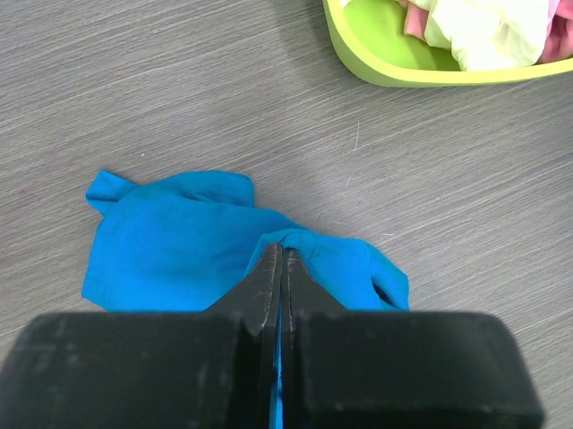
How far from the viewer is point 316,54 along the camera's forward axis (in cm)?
31.7

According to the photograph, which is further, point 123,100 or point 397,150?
point 397,150

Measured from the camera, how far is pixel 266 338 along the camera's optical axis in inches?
2.13

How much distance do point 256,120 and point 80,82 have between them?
153mm

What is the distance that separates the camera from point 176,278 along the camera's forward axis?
0.272 meters

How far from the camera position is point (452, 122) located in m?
0.331

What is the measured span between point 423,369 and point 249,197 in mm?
278

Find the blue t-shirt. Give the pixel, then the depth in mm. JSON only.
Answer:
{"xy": [170, 255], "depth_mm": 275}

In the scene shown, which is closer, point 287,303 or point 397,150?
point 287,303

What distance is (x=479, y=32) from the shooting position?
267mm

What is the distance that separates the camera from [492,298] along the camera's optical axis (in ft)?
1.105

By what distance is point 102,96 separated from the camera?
297 millimetres

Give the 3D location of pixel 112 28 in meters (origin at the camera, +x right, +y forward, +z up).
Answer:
(-0.151, 0.298, 0.160)

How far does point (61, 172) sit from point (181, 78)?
13.0cm

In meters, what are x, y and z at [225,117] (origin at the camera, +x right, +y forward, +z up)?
(-0.055, 0.309, 0.085)

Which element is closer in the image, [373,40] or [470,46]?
[470,46]

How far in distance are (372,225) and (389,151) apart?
0.232ft

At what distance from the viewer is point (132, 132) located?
300mm
